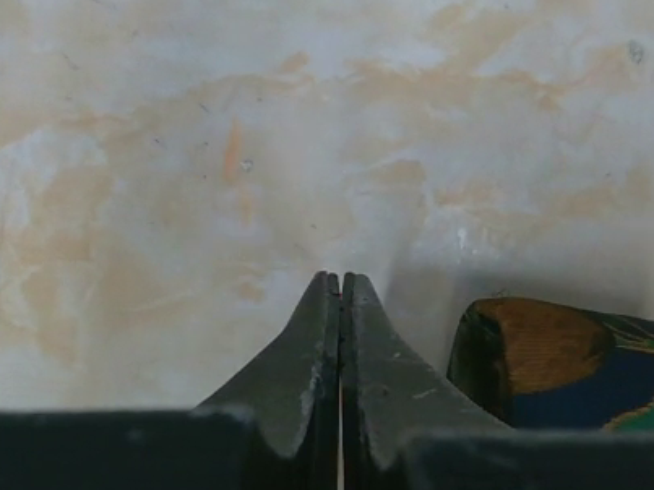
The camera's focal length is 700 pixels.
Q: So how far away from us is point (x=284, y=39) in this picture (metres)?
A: About 0.158 m.
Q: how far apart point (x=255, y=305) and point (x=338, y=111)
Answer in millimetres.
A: Close to 49 mm.
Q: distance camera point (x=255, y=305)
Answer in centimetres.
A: I'd say 16.6 cm.
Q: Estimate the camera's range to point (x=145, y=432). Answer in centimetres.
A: That's 3.4 cm.
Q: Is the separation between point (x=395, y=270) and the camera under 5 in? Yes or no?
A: no
